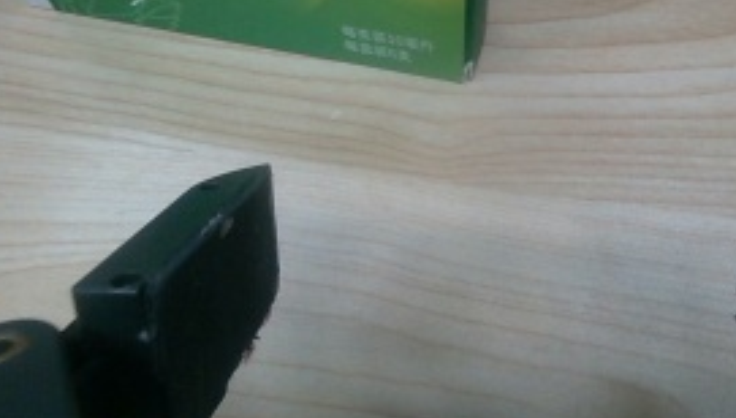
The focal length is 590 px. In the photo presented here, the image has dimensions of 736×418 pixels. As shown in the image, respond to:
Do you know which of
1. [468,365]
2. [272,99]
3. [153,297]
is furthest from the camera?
[272,99]

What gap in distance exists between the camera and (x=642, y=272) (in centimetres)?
12.8

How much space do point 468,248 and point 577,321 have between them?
2.9 cm

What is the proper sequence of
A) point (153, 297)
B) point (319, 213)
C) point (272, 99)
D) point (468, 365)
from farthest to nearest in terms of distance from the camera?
1. point (272, 99)
2. point (319, 213)
3. point (468, 365)
4. point (153, 297)

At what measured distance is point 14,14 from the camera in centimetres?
19.6

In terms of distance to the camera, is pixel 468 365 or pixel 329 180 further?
pixel 329 180

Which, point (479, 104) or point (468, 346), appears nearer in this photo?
point (468, 346)

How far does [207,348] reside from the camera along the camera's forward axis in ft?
0.256

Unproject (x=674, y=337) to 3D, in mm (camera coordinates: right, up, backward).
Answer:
(66, -28, -120)

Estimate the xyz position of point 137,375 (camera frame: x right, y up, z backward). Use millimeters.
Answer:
(-25, -18, -69)

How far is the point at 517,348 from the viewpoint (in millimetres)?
123

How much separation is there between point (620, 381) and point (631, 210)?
42mm

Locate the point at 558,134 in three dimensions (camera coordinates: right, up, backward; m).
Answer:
(0.051, 0.020, -0.151)

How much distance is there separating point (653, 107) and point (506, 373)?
8.5 centimetres

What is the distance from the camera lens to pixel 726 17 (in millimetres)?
168

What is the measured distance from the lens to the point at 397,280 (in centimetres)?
13.5

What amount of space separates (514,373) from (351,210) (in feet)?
0.176

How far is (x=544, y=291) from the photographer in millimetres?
129

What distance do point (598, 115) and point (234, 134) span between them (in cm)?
9.8

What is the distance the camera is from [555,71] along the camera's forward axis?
0.162m

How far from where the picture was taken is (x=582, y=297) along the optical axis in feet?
0.418

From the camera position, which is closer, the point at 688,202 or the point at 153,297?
the point at 153,297

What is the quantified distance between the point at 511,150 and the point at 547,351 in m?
0.053
